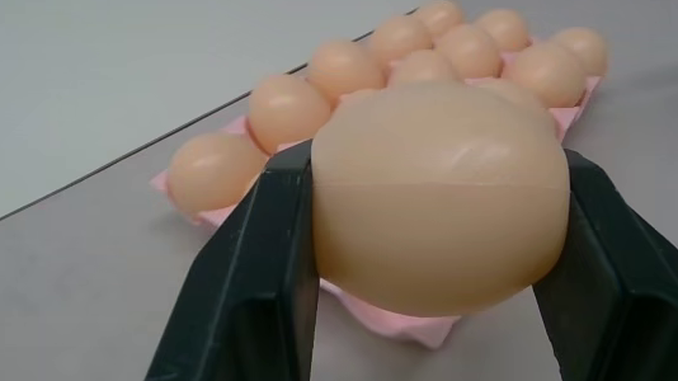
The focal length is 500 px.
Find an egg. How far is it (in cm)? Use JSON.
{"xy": [213, 169], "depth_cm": 19.4}
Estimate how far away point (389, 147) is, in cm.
7.5
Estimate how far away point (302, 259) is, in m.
0.069
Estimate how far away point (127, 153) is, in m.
0.273
